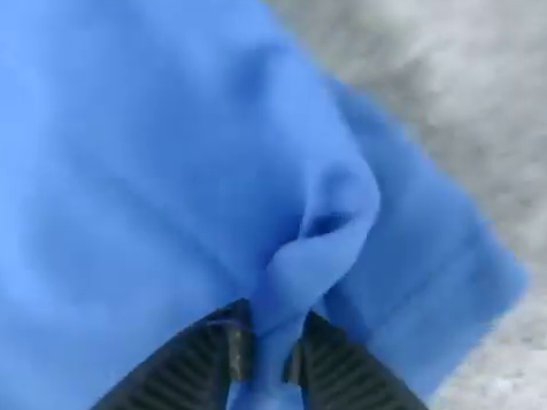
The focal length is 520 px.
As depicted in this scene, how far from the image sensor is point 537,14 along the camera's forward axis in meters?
0.16

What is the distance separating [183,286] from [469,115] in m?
0.10

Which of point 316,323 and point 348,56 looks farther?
point 348,56

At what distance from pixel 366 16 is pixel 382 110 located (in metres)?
0.03

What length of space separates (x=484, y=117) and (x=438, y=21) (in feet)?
0.11

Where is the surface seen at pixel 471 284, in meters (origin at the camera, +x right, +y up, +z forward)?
(0.059, -0.024, 0.154)

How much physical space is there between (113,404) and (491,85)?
0.465 ft

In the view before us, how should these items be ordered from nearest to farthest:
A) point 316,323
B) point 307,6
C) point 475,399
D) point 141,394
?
point 141,394 → point 316,323 → point 307,6 → point 475,399

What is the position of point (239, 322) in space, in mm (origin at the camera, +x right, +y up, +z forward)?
(-8, -28, 123)

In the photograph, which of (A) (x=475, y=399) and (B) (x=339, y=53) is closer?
(B) (x=339, y=53)

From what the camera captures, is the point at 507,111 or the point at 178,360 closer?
the point at 178,360

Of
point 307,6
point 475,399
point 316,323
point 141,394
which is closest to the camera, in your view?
point 141,394

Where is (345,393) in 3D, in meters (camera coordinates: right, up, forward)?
(0.014, -0.036, 0.099)

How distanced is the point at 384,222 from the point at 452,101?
47 millimetres

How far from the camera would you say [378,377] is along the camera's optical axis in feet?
0.33

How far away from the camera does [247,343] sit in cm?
12.3

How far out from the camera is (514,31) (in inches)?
6.35

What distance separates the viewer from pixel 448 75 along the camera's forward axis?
0.16 m

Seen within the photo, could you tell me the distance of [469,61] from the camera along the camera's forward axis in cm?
16.3

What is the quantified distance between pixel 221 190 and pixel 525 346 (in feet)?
0.43

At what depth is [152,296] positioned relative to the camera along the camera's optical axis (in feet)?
0.51

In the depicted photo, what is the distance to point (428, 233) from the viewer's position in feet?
0.50

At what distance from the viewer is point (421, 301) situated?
154mm
